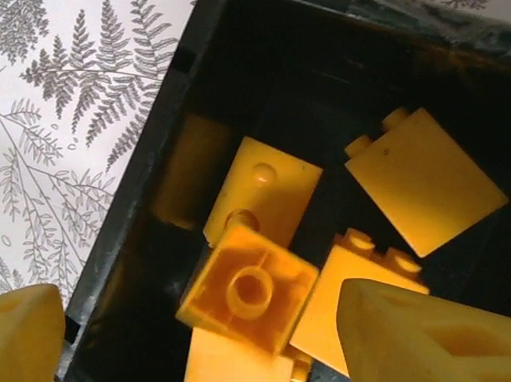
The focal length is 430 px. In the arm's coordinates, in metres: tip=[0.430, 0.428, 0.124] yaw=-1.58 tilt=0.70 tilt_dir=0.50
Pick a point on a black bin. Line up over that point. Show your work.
Black bin: pixel (310, 88)
Spot straight below the gripper: (262, 268)
Gap right in the picture ≈ 0.015 m
Gap up in the picture ≈ 0.070 m
Picture right, in the arm's axes = (cos(yaw), sin(yaw)) = (cos(-1.58), sin(-1.58)) = (-0.009, -1.000)
Picture up, in the arm's axes = (-sin(yaw), cos(yaw)) = (1.000, -0.009)
Move = gap right · picture right + gap up · picture up = 0.015 · (-0.009, -1.000) + 0.070 · (1.000, -0.009) = (0.070, -0.016) m
Target = tip + move = (0.430, 0.428) + (0.070, -0.016) = (0.500, 0.412) m
Length of the move = √(0.070² + (-0.016)²) = 0.072 m
Lined up before the move (within 0.02 m)? 0.072 ≥ 0.02, so no
